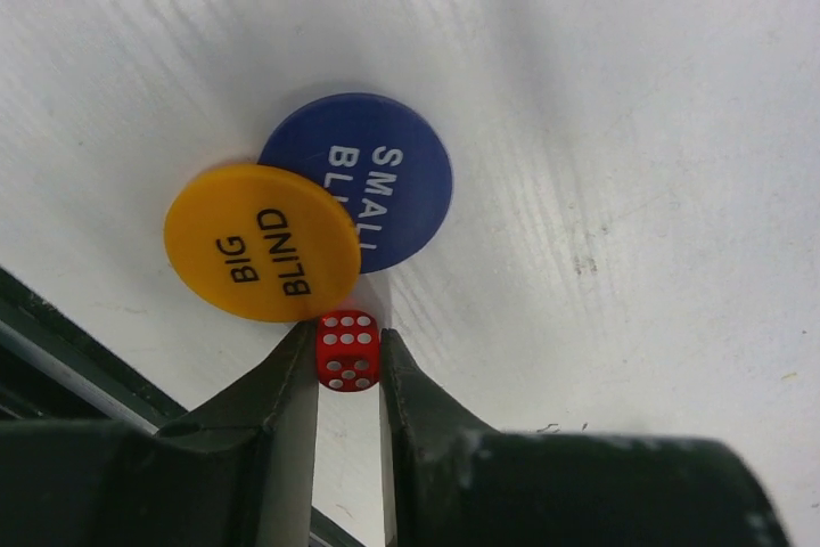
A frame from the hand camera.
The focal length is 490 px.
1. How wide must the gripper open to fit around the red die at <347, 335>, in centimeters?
About 1.4 centimeters across.
